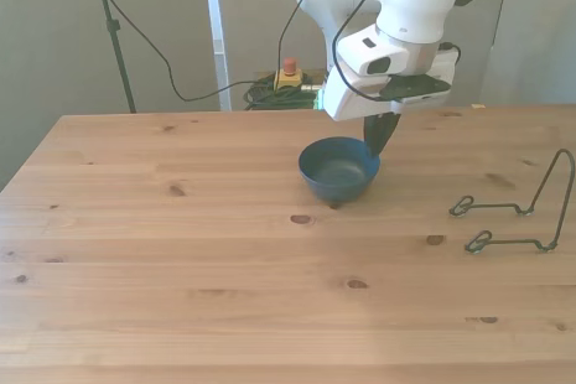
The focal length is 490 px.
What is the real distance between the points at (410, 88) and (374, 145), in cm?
10.8
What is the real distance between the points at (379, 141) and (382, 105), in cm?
8.1
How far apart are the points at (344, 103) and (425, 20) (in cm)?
14.5
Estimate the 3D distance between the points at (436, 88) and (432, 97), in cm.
1.5
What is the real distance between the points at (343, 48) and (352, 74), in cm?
3.7
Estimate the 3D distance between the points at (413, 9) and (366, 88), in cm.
12.3
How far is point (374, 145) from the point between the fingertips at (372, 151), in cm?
2.8
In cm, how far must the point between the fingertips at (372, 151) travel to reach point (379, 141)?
3.1
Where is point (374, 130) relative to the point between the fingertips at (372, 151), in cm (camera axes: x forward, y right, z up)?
-4.9, -0.6, 3.2
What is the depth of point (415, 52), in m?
0.613
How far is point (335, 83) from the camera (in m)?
0.648
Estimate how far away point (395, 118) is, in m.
0.728
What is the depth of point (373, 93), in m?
0.666
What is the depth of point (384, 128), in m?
0.733
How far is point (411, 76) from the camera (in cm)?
65.4
